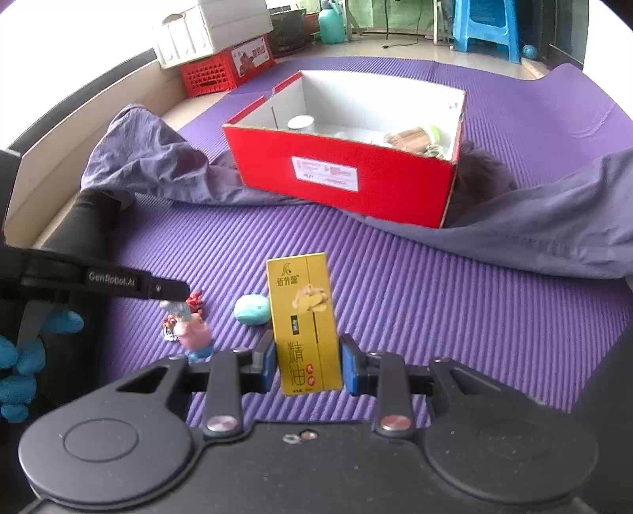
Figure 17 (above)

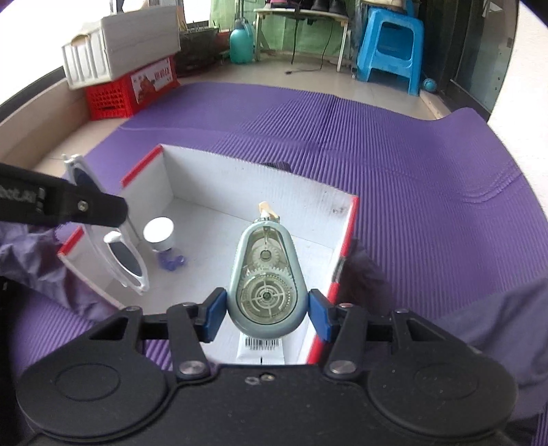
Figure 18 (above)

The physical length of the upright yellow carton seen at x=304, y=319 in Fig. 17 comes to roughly 6.2 cm.
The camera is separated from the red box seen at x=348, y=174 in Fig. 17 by 31.1 cm.
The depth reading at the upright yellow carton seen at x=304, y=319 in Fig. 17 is 12.7 cm.
